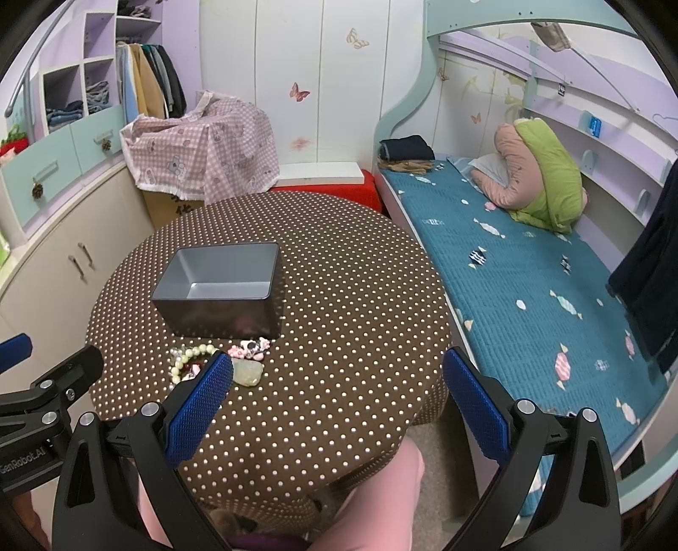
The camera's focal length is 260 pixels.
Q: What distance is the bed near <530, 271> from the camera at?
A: I'd say 826 millimetres.
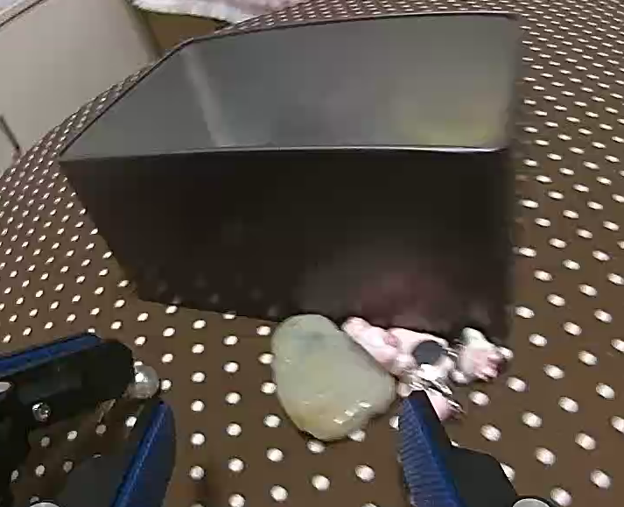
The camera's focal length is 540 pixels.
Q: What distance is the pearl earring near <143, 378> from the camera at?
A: I'd say 170 millimetres.
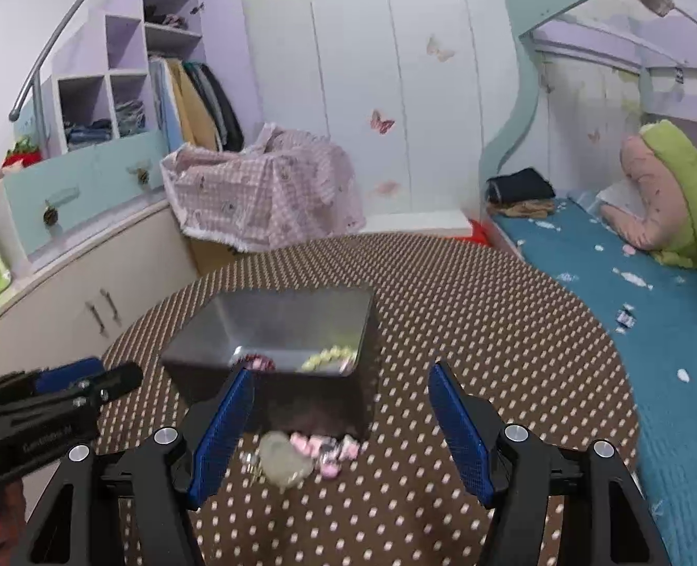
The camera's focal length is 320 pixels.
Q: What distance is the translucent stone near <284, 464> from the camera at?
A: I'd say 176 millimetres.
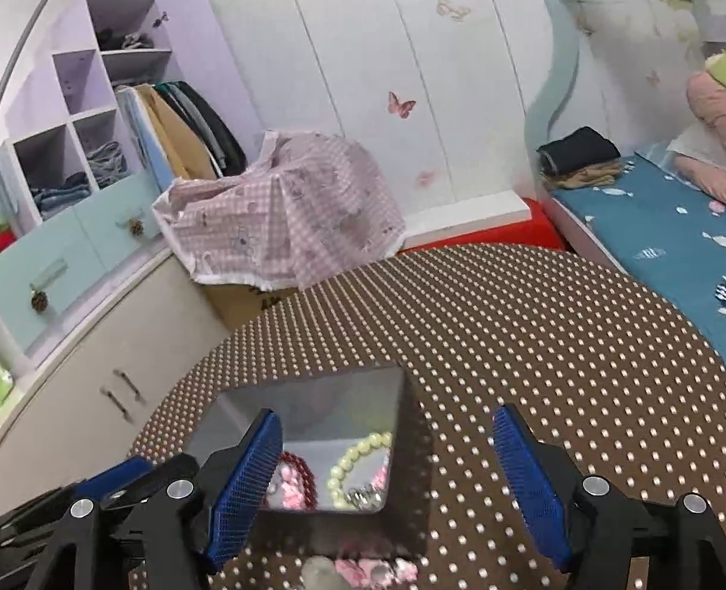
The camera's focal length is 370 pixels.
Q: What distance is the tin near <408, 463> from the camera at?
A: I'd say 167 millimetres.
